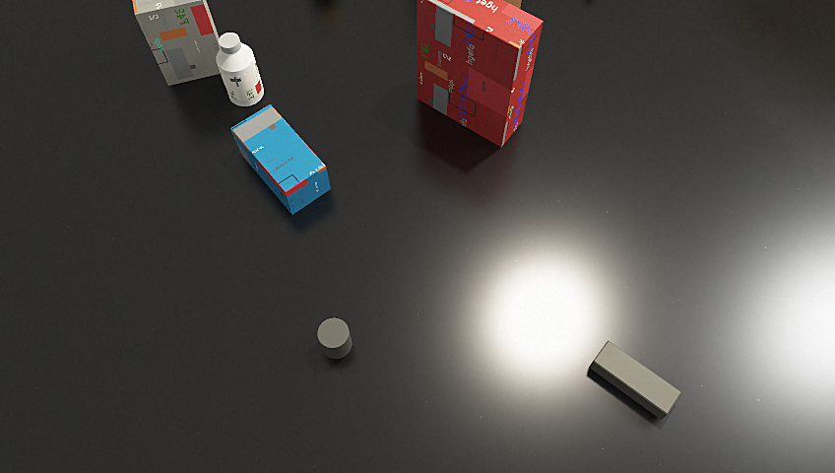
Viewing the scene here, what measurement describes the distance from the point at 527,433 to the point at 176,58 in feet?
2.48

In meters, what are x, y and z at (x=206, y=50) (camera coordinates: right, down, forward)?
(-0.327, -0.288, 1.111)

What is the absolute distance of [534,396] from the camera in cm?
91.8

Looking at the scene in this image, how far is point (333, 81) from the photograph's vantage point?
3.791ft

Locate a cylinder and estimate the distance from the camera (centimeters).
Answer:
(335, 338), 90.7 centimeters

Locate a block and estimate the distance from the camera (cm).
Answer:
(635, 379), 90.0 cm

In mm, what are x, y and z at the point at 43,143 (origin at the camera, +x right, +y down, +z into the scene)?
(-574, -143, 1100)

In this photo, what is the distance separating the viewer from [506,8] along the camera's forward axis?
0.93m

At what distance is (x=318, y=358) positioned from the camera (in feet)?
3.09

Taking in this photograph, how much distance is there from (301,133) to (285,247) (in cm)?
19.8

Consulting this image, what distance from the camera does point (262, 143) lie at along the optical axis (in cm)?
102.2

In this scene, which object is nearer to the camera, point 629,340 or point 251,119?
point 629,340

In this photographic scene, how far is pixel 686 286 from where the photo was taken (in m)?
0.99

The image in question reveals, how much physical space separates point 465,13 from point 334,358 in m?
0.48

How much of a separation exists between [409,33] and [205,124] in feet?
1.21

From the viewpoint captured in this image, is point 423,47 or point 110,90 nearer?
point 423,47

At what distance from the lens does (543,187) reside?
106.3cm

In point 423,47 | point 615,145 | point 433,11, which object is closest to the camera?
point 433,11

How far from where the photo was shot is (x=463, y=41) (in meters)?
0.96
